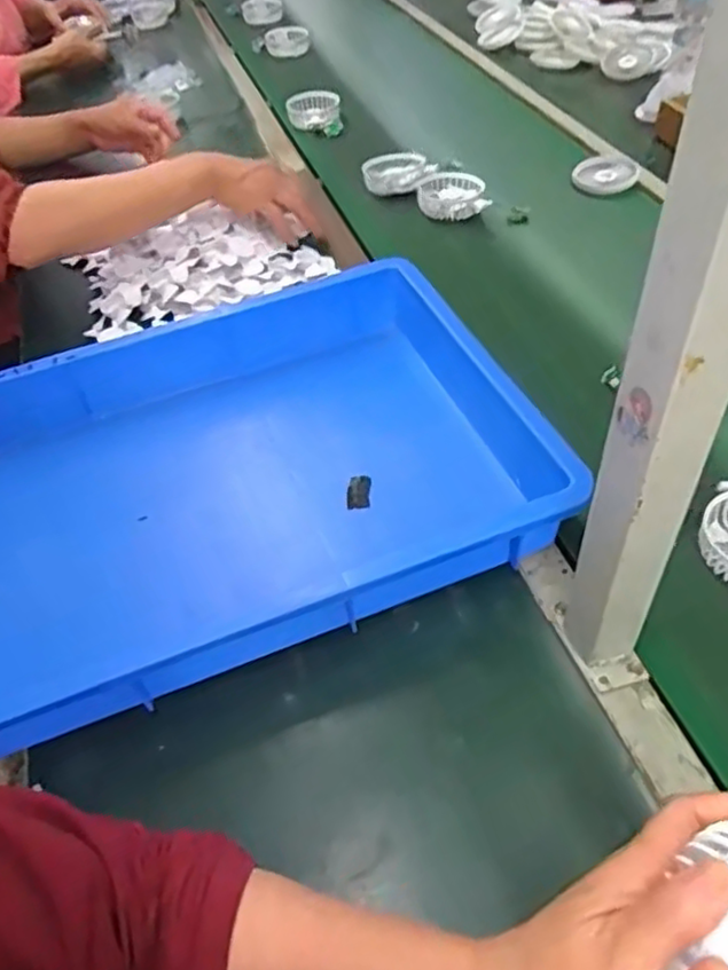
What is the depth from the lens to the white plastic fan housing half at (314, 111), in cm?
122.0
